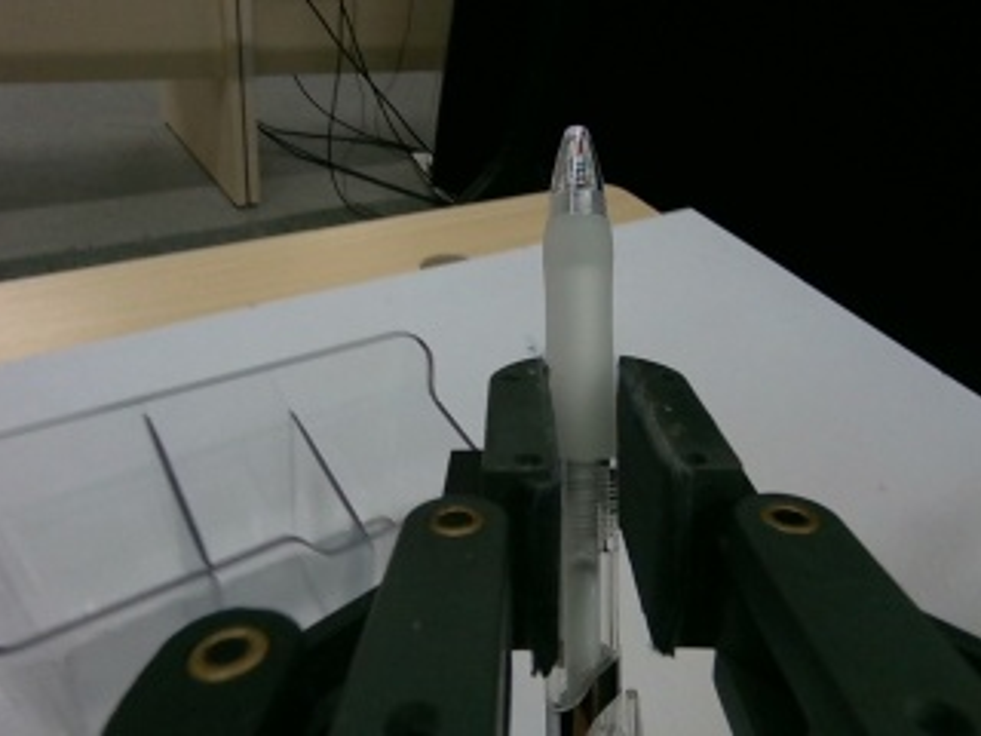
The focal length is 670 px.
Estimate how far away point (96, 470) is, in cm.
17.4
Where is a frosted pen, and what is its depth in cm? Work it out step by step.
Position in the image: (577, 231)
Edges: (576, 127), (584, 697)
Size in the image = √((584 − 576)² + (697 − 127)²) = 570 px
Physical size ≈ 9.3 cm
Depth = focal length × physical size / size in the image = 670 × 9.3 / 570 = 10.9 cm
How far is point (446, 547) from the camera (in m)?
0.062
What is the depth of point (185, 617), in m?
0.153
